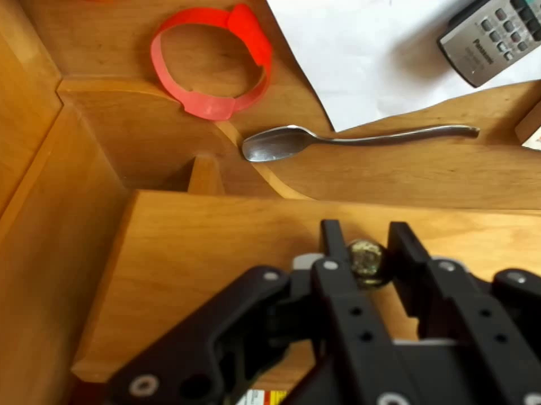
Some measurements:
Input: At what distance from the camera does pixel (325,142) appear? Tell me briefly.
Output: Approximately 36.7 cm.
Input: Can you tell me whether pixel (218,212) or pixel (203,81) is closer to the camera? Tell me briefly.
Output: Pixel (218,212), by the look of it.
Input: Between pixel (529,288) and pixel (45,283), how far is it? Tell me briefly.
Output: roughly 31.5 cm
